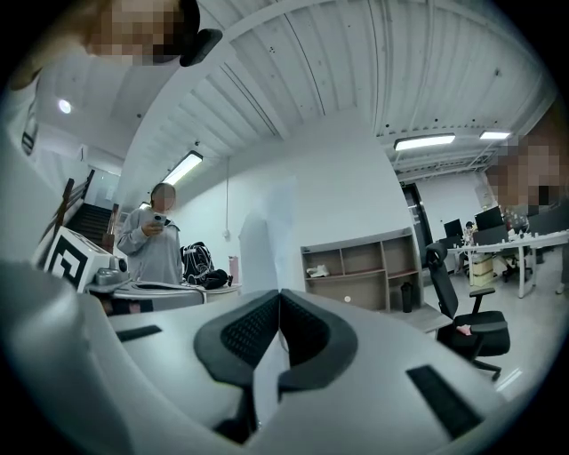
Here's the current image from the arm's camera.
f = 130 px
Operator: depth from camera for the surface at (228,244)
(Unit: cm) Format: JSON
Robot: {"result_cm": 171.5}
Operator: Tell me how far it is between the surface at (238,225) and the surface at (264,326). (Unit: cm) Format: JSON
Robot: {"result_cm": 169.7}
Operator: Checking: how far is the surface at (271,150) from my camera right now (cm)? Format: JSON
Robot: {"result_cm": 165.8}
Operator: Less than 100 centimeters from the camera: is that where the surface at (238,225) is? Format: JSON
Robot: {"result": false}
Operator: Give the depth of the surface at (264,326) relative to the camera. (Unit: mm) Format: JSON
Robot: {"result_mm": 81}
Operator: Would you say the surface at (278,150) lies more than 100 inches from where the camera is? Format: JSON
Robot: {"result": false}
